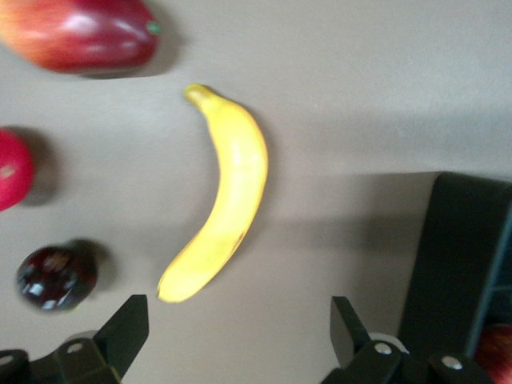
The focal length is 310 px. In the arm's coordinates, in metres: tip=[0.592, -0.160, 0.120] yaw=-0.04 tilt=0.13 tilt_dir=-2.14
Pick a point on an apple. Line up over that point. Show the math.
Apple: at (497, 352)
Spot straight below the gripper: (256, 234)
Error right in the image ≈ 0.195 m
Error up in the image ≈ -0.082 m
Image right, in the arm's axes = (cos(yaw), sin(yaw)) = (cos(-0.04), sin(-0.04)) = (0.999, -0.040)
Image up, in the arm's axes = (-sin(yaw), cos(yaw)) = (0.040, 0.999)
Move = error right * image right + error up * image up = 0.195 * (0.999, -0.040) + (-0.082) * (0.040, 0.999) = (0.192, -0.090) m
Target = tip + move = (0.592, -0.160) + (0.192, -0.090) = (0.784, -0.250) m
Distance to move = sqrt(0.192^2 + (-0.090)^2) = 0.212 m
Lined up before the move (within 0.02 m)? 0.212 >= 0.02, so no
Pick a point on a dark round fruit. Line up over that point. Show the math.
Dark round fruit: at (52, 276)
Spot straight below the gripper: (256, 234)
Error right in the image ≈ -0.168 m
Error up in the image ≈ -0.022 m
Image right, in the arm's axes = (cos(yaw), sin(yaw)) = (cos(-0.04), sin(-0.04)) = (0.999, -0.040)
Image up, in the arm's axes = (-sin(yaw), cos(yaw)) = (0.040, 0.999)
Move = error right * image right + error up * image up = -0.168 * (0.999, -0.040) + (-0.022) * (0.040, 0.999) = (-0.169, -0.015) m
Target = tip + move = (0.592, -0.160) + (-0.169, -0.015) = (0.423, -0.175) m
Distance to move = sqrt((-0.169)^2 + (-0.015)^2) = 0.170 m
Lined up before the move (within 0.02 m)? 0.170 >= 0.02, so no
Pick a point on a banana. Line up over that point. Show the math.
Banana: at (224, 200)
Spot straight below the gripper: (256, 234)
Error right in the image ≈ -0.022 m
Error up in the image ≈ 0.041 m
Image right, in the arm's axes = (cos(yaw), sin(yaw)) = (cos(-0.04), sin(-0.04)) = (0.999, -0.040)
Image up, in the arm's axes = (-sin(yaw), cos(yaw)) = (0.040, 0.999)
Move = error right * image right + error up * image up = -0.022 * (0.999, -0.040) + 0.041 * (0.040, 0.999) = (-0.020, 0.042) m
Target = tip + move = (0.592, -0.160) + (-0.020, 0.042) = (0.572, -0.118) m
Distance to move = sqrt((-0.020)^2 + 0.042^2) = 0.047 m
Lined up before the move (within 0.02 m)? 0.047 >= 0.02, so no
